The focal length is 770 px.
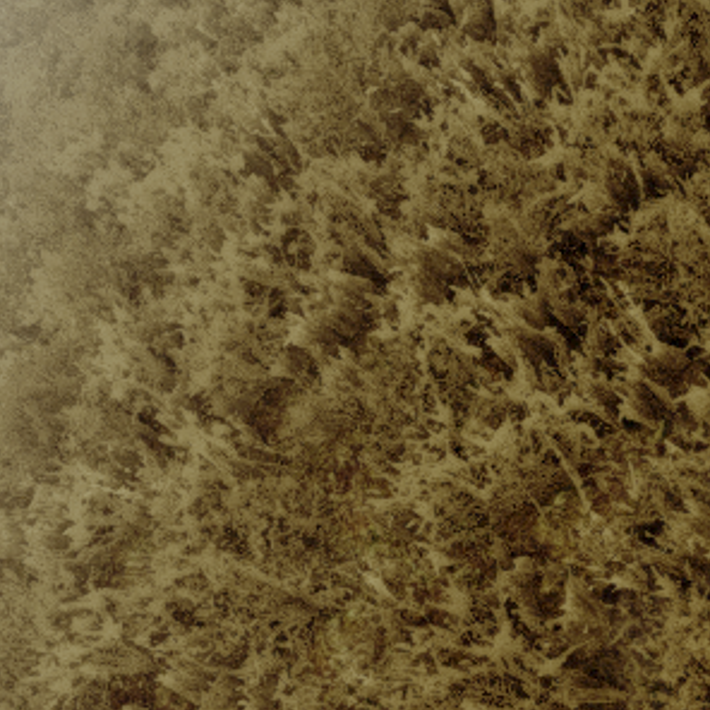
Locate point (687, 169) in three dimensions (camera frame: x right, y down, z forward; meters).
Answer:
(1.39, -0.79, 3.38)

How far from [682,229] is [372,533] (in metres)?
1.88

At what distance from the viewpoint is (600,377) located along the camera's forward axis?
3017 mm

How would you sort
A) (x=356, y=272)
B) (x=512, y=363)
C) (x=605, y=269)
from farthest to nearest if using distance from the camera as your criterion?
1. (x=356, y=272)
2. (x=605, y=269)
3. (x=512, y=363)

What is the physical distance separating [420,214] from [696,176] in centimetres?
138

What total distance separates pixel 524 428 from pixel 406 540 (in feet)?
3.10

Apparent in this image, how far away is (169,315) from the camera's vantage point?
502 cm

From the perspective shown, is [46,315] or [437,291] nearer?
[437,291]

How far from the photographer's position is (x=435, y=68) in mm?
4381

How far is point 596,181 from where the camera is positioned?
3515 mm

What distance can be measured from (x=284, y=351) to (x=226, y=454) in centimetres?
69

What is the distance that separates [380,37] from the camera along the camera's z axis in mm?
4910

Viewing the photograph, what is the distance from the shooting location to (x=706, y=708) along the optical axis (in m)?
2.46

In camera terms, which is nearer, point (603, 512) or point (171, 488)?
point (603, 512)

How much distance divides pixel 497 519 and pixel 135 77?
5.88 metres

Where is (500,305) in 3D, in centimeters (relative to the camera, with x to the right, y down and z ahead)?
(59, -21, 325)

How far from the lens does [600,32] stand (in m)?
3.79

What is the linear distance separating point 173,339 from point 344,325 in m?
1.30

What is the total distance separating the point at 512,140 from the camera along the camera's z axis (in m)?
4.19

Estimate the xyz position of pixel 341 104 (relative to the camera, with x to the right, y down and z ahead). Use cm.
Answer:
(-10, -152, 464)

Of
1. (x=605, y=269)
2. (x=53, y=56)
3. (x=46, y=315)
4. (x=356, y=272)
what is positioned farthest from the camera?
(x=53, y=56)

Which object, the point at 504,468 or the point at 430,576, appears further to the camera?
the point at 430,576

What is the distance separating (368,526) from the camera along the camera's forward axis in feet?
12.1
